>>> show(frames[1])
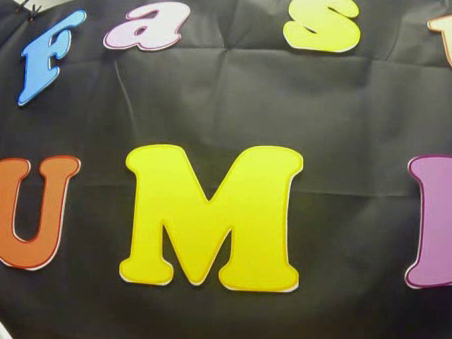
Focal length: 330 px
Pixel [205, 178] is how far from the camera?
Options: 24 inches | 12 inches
24 inches
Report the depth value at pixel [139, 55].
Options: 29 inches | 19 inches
29 inches
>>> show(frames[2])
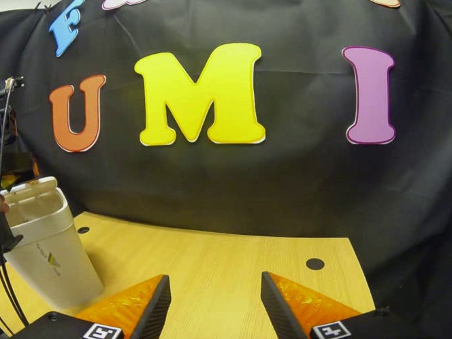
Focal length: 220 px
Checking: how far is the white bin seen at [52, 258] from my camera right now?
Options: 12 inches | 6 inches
12 inches
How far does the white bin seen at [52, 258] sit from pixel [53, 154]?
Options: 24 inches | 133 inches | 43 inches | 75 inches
24 inches
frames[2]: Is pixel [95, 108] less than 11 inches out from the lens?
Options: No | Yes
No
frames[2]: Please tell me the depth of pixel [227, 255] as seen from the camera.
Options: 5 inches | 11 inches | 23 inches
23 inches
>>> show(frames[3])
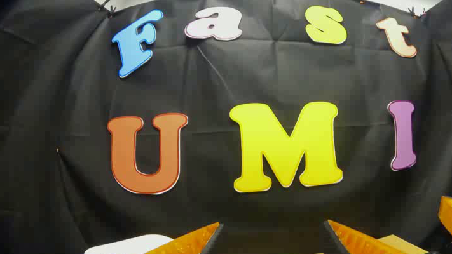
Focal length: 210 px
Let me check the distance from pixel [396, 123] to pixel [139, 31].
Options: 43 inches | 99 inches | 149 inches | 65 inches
43 inches
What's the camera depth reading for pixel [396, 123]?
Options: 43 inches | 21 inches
21 inches
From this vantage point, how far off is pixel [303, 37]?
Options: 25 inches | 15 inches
25 inches
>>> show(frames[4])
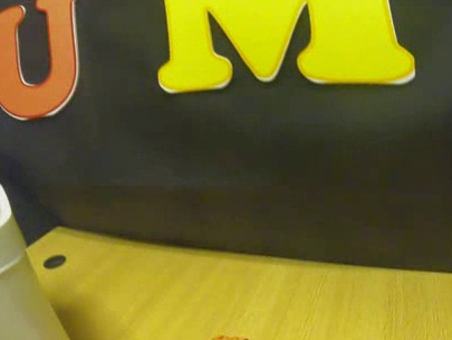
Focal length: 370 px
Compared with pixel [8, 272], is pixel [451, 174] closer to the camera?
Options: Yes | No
No
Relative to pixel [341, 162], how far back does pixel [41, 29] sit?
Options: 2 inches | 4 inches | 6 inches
4 inches
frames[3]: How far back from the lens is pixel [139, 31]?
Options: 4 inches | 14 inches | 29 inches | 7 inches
29 inches
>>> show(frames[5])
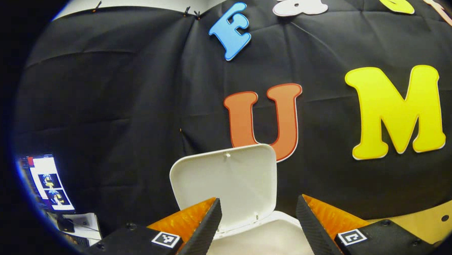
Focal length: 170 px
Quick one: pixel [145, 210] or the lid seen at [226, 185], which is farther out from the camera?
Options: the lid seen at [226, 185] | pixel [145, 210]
pixel [145, 210]
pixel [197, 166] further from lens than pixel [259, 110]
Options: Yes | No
No
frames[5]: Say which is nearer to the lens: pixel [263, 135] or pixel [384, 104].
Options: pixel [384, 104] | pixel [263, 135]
pixel [384, 104]
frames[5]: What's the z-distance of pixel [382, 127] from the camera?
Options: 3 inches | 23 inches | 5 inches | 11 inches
11 inches
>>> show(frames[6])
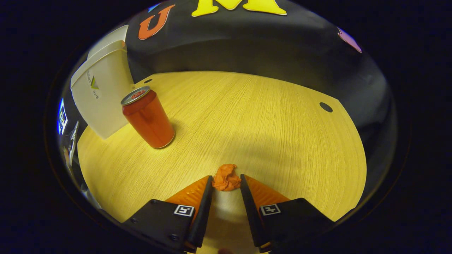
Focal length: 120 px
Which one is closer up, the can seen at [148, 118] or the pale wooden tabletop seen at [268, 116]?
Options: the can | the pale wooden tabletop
the can
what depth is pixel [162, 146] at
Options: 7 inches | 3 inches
7 inches
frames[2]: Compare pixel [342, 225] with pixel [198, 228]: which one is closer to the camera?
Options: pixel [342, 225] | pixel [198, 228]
pixel [342, 225]
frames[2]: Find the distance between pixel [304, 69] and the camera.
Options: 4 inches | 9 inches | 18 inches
18 inches
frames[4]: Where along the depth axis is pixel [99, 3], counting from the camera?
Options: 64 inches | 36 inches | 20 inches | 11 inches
20 inches
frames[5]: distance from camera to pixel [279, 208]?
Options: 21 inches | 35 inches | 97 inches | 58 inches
21 inches
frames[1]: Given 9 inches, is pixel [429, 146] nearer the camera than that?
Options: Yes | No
No
